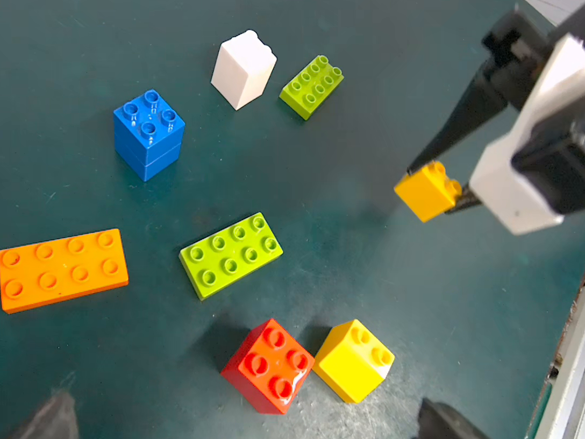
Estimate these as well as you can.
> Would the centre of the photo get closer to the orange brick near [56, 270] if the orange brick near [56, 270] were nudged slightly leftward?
no
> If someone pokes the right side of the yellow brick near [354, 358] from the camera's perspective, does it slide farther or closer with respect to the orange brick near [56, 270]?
closer
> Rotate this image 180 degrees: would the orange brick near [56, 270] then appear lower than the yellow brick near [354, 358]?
yes
